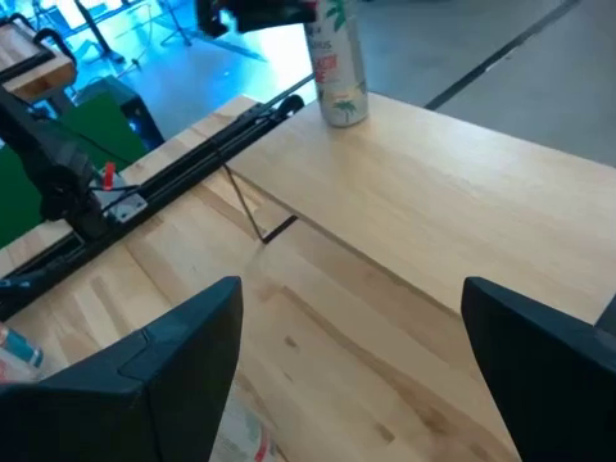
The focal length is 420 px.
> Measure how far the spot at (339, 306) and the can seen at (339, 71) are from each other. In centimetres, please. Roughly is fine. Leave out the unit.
26
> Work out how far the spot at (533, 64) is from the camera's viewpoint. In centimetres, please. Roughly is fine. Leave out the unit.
222
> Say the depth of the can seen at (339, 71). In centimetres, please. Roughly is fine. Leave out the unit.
43
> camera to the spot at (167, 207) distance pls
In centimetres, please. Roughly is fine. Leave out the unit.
72
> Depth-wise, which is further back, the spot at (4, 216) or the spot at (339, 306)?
spot at (4, 216)
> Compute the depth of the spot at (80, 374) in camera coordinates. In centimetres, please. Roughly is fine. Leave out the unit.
6
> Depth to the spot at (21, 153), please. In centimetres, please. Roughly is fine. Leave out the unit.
57
